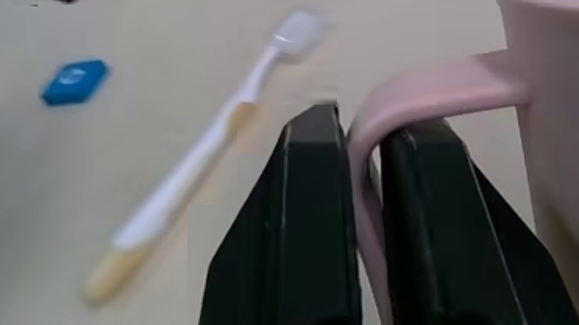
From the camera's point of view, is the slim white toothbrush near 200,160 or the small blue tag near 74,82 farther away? The small blue tag
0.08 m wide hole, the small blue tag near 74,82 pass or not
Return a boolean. True
